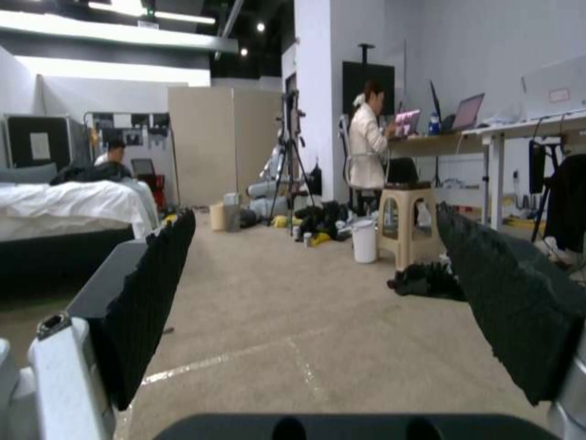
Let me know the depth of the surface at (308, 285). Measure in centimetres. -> 198.5 centimetres
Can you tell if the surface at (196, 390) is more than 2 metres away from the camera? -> No
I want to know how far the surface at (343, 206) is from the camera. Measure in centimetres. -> 436.5 centimetres
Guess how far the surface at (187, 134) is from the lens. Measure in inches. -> 232.7 inches
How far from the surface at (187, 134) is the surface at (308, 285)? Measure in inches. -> 188.8 inches
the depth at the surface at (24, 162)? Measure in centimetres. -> 457.5 centimetres
